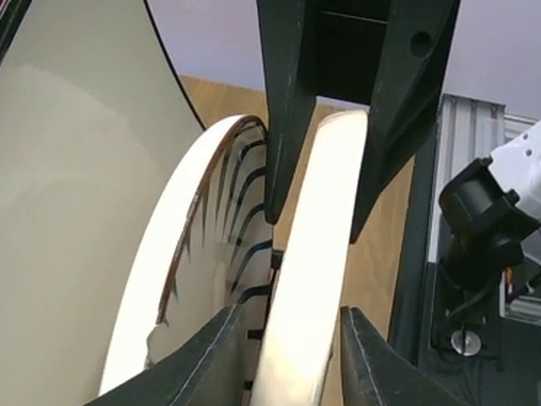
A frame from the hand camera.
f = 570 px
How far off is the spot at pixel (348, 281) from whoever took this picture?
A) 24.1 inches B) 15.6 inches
A)
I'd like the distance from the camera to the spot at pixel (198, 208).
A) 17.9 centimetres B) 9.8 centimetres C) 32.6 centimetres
A)
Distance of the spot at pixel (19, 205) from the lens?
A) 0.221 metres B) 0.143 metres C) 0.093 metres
B)
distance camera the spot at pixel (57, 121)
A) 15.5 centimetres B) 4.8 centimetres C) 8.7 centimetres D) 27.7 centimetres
A)
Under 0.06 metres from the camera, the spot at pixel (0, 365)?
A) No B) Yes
A)
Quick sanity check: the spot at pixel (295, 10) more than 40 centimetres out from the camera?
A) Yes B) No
B)
